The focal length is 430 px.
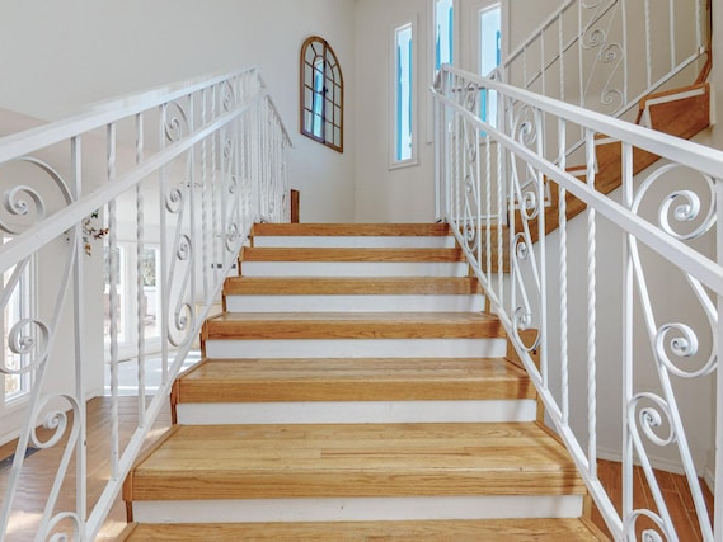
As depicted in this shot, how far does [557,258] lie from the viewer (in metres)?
2.20

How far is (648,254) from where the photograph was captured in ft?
7.14

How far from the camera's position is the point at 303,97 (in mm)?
4435

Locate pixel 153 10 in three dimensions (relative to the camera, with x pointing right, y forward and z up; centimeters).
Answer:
(-139, 286, 173)

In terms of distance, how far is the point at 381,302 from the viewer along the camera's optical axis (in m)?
1.90

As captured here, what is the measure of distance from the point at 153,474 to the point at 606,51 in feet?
13.1

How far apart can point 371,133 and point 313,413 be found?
431 centimetres

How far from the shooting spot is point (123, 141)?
101 inches

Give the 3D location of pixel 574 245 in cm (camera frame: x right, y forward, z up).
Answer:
(108, 222, 13)

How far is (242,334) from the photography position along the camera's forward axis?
1.63 metres

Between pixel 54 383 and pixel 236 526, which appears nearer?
pixel 236 526

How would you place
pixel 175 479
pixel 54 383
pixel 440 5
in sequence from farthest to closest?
pixel 440 5
pixel 54 383
pixel 175 479

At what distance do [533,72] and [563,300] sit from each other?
3479 millimetres

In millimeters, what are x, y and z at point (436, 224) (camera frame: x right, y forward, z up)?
(408, 2374, 256)

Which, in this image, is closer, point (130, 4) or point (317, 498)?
point (317, 498)

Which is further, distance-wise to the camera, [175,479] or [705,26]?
[705,26]

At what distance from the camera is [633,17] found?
3.43 m

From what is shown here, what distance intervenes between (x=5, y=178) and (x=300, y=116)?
253 cm

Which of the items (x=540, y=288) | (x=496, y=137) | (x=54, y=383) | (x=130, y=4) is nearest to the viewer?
(x=540, y=288)

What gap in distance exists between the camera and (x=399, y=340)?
164cm

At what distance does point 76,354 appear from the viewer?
0.91 meters

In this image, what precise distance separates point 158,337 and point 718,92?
6713 mm

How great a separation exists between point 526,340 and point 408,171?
11.8 feet
